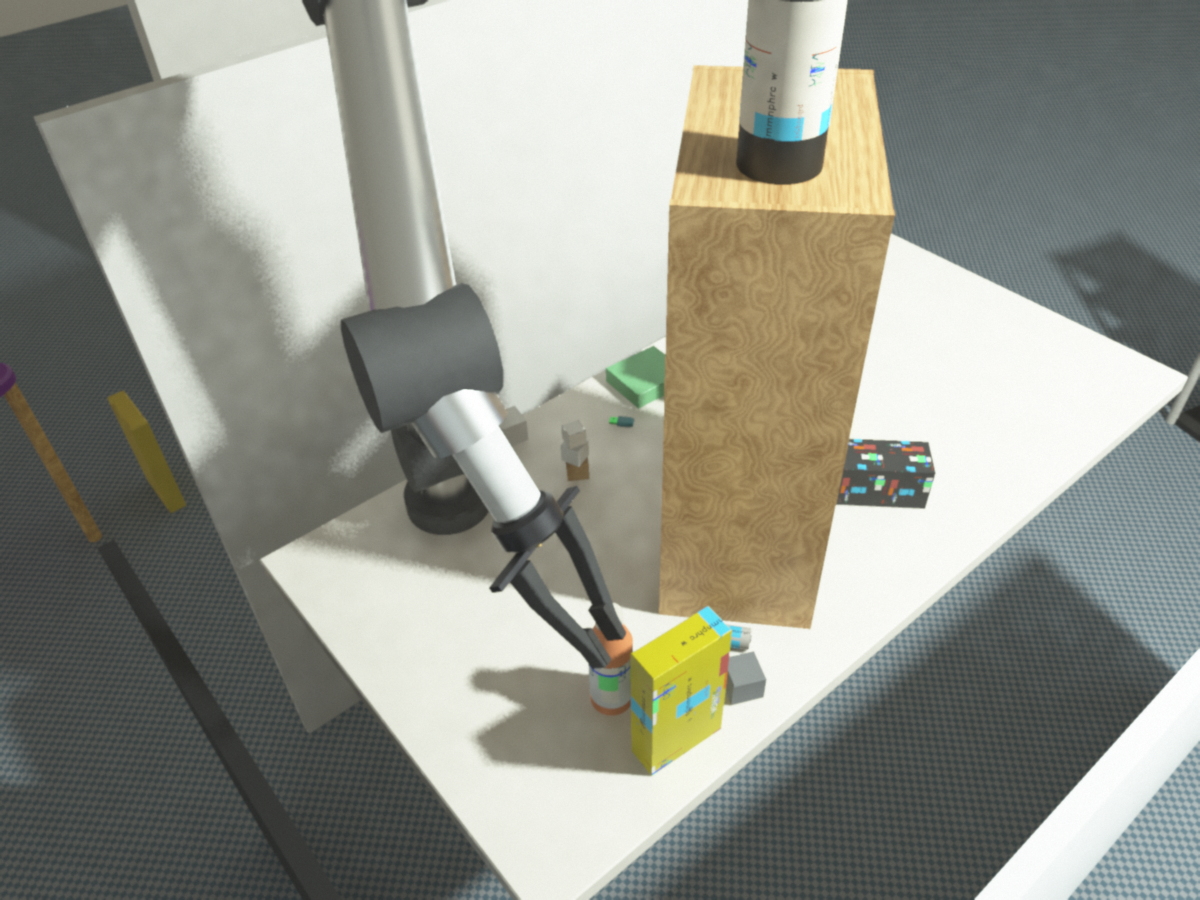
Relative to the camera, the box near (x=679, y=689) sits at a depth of 0.966 metres.
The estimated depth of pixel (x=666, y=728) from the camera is 1.000 metres.
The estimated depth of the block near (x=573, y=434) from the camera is 1.319 metres.
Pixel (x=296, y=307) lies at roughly 1.282 metres from the camera.
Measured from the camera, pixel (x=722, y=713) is 1.063 metres away.
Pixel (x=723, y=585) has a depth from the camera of 1.146 metres.
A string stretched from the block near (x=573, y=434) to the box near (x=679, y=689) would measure 0.451 metres.
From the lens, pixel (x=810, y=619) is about 1.167 metres away.
